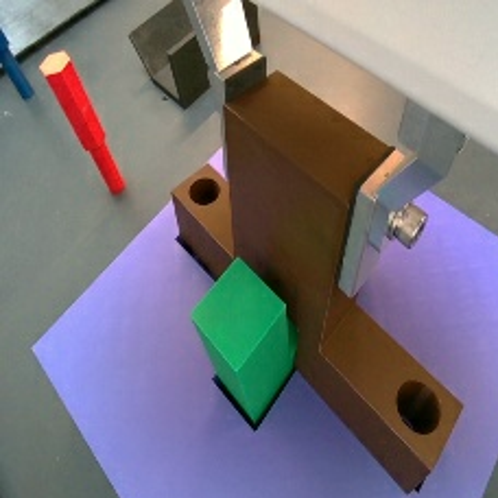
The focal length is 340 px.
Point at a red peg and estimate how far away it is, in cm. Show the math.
Pixel: (60, 70)
Endpoints: (75, 128), (96, 118)
Size in the image = sqrt((96 - 75)^2 + (128 - 118)^2) = 23 px
Actual size: about 1.8 cm
Depth = focal length * actual size / size in the image = 340 * 1.8 / 23 = 26.6 cm
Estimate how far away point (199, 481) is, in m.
0.17
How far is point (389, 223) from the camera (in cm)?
11.0
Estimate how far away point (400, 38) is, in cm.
6.4
